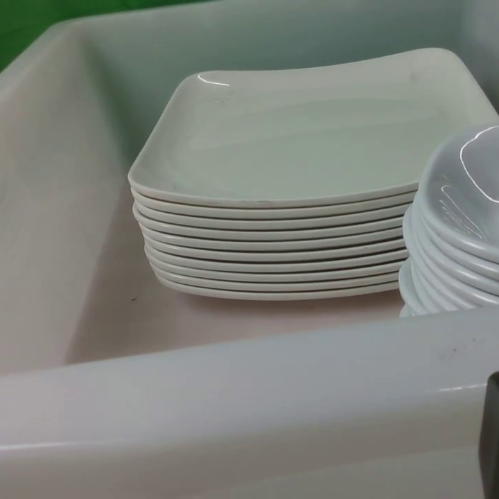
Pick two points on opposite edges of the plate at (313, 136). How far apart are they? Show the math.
Actual size ~ 23.6 cm
Opposite edges: (141, 151), (496, 114)
Size in pixels = sqrt((496 - 141)**2 + (151 - 114)**2) = 357 px
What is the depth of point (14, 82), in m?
0.379
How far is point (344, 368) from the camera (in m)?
0.138
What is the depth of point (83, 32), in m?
0.538
